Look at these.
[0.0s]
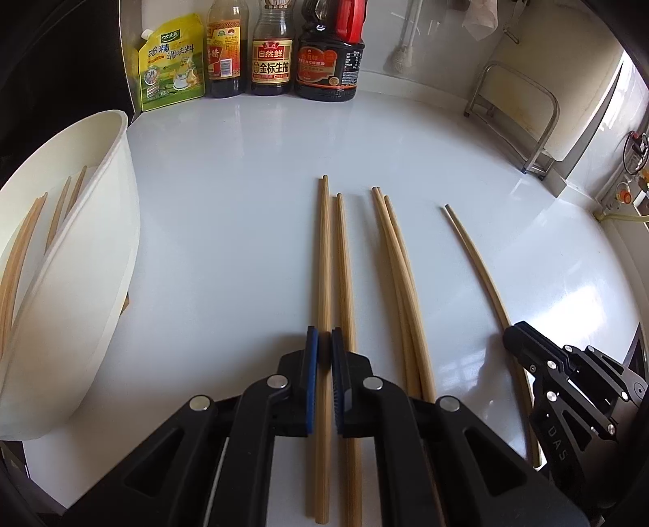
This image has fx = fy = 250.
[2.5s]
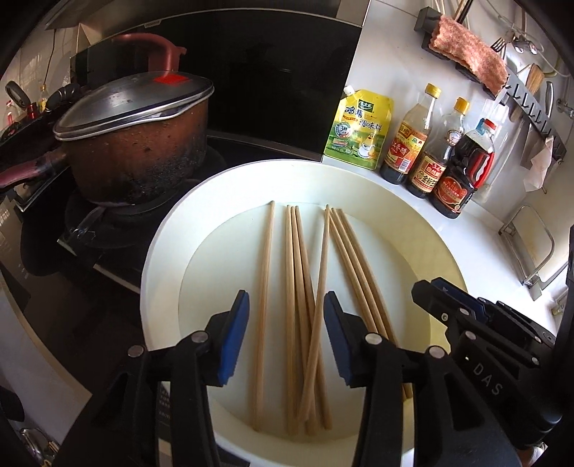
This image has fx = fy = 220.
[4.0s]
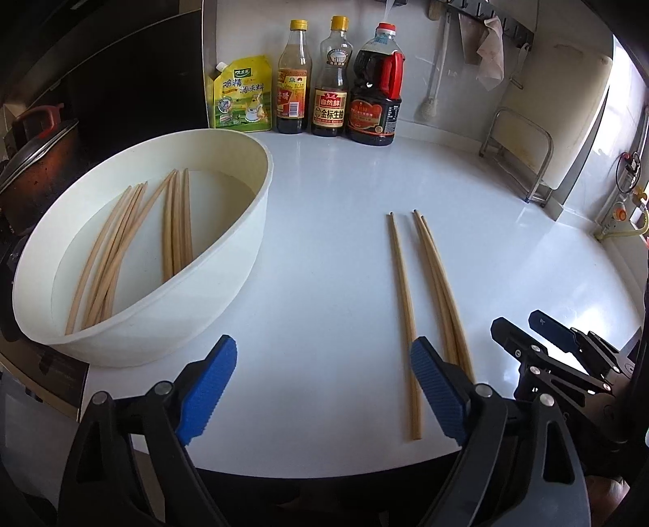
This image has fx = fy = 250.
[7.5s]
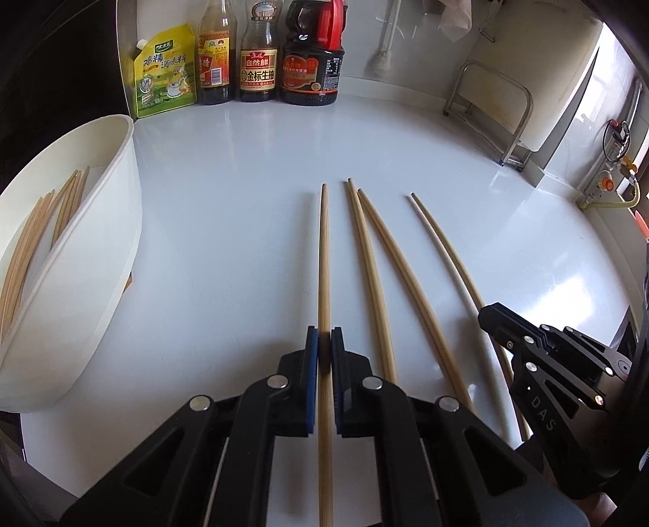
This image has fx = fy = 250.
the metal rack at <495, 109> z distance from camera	314 mm
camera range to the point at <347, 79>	377 mm
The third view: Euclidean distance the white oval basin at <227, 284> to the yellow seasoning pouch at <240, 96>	454 mm
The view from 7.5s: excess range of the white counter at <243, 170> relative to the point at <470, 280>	45 mm
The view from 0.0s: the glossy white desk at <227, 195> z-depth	180 mm
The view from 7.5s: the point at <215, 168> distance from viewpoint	217 mm
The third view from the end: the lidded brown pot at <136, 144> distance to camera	137 mm
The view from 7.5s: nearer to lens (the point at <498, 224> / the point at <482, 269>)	the point at <482, 269>
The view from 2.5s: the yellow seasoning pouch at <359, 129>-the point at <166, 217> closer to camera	the point at <166, 217>
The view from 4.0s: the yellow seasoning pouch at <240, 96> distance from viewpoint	396 mm
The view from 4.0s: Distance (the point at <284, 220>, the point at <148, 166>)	214 mm
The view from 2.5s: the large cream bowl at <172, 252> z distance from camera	157 mm
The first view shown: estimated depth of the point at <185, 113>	269 mm
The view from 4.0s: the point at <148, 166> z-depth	251 mm
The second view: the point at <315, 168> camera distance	247 mm
